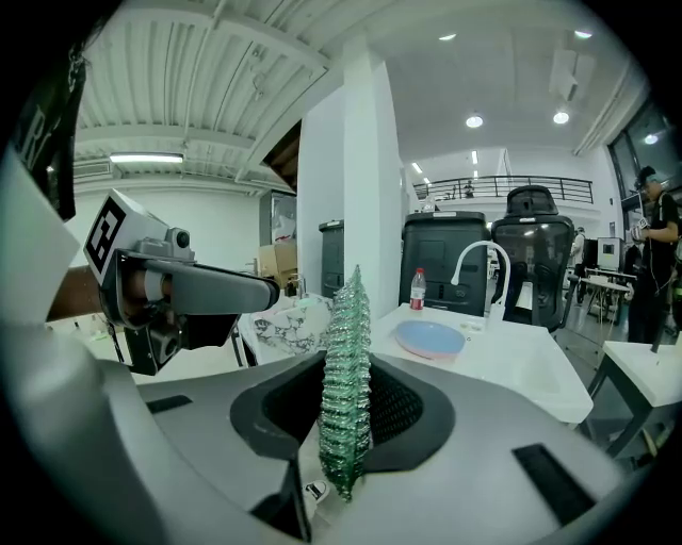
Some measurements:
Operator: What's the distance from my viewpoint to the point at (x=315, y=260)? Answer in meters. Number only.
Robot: 1.575
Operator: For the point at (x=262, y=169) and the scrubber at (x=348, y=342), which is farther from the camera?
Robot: point at (x=262, y=169)
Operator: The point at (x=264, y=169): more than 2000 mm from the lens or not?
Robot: Yep.
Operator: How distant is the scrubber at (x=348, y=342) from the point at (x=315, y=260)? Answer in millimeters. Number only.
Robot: 1537
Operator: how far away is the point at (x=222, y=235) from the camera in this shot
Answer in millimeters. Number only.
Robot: 3029
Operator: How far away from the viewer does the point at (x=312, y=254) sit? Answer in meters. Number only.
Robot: 1.562
